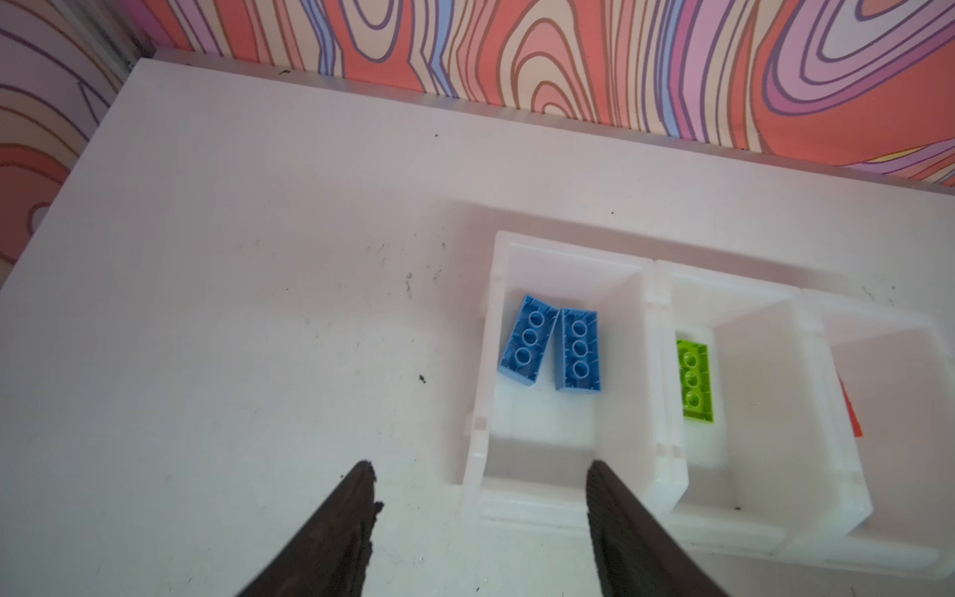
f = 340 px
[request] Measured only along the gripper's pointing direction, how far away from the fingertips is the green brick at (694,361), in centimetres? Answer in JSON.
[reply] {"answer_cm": 17.6}
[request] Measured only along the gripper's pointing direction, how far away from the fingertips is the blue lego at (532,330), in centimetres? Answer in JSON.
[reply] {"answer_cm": 17.1}
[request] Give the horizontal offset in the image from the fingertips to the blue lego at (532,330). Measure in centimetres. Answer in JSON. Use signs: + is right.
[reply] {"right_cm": 4.5}
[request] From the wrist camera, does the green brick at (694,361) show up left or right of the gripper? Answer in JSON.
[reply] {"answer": "right"}
